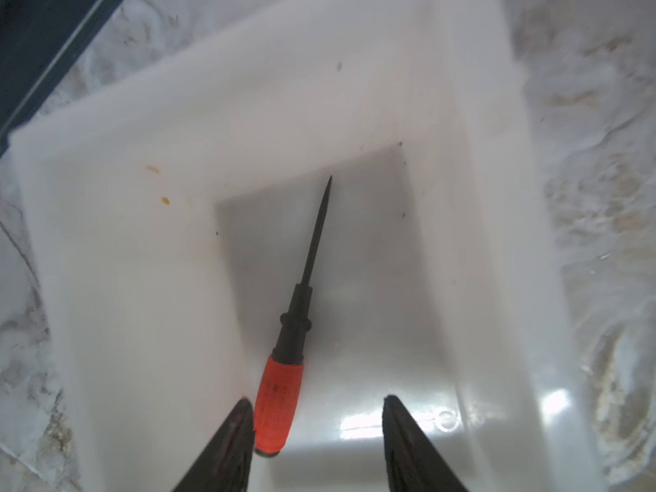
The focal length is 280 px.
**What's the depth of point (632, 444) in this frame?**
~4.4 inches

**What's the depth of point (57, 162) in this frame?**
~2.8 inches

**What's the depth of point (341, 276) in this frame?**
~5.2 inches

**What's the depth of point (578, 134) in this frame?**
~4.6 inches

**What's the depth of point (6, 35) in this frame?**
~5.6 inches

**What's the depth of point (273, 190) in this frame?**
~5.4 inches

